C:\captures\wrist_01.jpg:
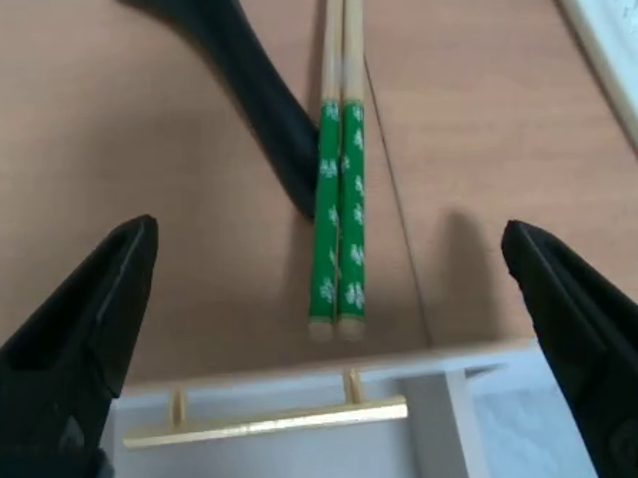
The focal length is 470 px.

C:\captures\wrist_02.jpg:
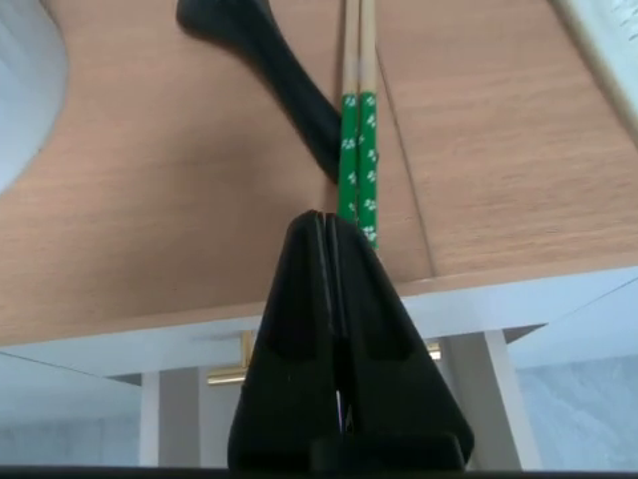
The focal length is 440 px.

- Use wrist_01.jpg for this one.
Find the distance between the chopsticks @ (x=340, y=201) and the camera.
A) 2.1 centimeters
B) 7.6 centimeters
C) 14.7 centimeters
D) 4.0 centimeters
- C)
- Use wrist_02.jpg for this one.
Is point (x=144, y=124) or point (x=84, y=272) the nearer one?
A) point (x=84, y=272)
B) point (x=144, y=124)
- A)
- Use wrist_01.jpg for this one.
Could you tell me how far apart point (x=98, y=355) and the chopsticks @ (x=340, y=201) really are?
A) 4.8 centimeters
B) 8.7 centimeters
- B)
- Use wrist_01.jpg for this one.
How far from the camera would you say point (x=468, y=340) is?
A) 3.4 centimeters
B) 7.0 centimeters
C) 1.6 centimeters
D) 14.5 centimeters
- D)
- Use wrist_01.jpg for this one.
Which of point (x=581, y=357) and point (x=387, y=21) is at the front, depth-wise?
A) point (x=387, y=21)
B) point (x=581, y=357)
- B)
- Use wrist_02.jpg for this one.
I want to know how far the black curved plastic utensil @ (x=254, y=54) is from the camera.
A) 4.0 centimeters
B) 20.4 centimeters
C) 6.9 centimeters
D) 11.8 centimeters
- B)
